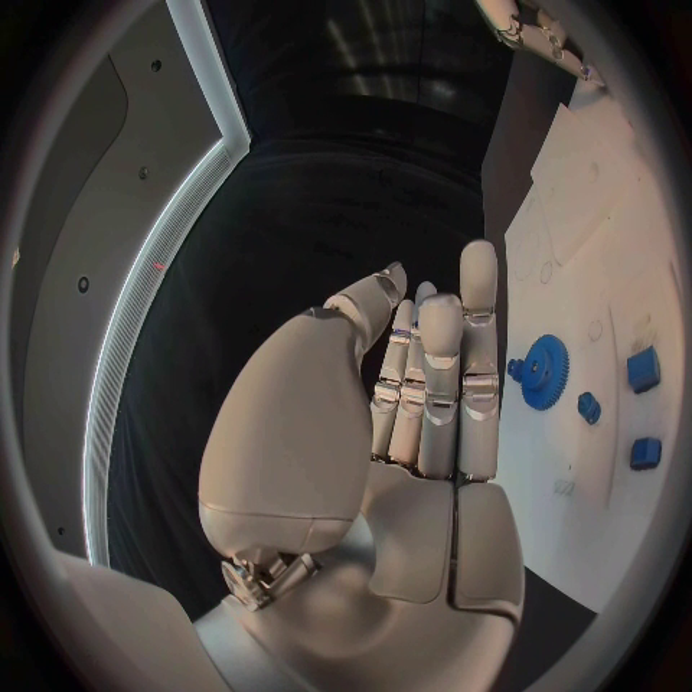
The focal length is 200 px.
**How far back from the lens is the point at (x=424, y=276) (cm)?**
64.3 cm

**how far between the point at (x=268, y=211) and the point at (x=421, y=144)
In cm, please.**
88.3 cm

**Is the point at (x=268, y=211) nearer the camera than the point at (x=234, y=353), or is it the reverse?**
the point at (x=234, y=353)

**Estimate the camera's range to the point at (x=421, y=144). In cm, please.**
82.3 cm

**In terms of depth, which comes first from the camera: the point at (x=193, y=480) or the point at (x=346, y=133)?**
the point at (x=193, y=480)

